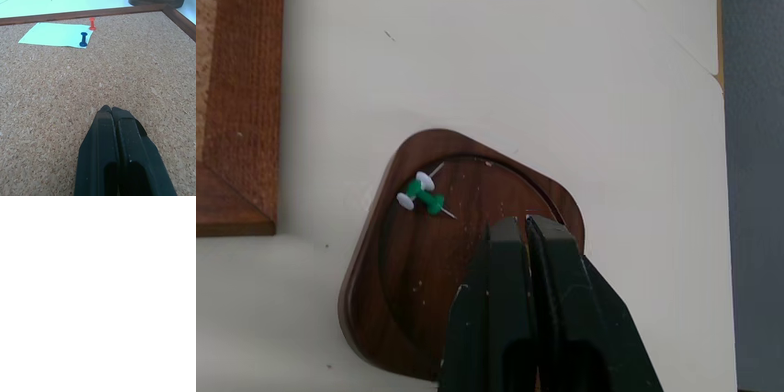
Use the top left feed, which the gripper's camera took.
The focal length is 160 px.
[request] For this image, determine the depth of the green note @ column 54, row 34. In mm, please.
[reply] 183 mm
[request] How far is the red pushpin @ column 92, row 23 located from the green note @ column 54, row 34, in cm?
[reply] 4.6 cm
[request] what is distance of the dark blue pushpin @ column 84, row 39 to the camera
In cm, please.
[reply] 16.5 cm
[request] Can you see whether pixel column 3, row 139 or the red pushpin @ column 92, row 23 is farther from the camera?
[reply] the red pushpin @ column 92, row 23
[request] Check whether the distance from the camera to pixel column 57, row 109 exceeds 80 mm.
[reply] yes
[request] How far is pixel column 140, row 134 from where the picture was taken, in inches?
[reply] 2.9 in
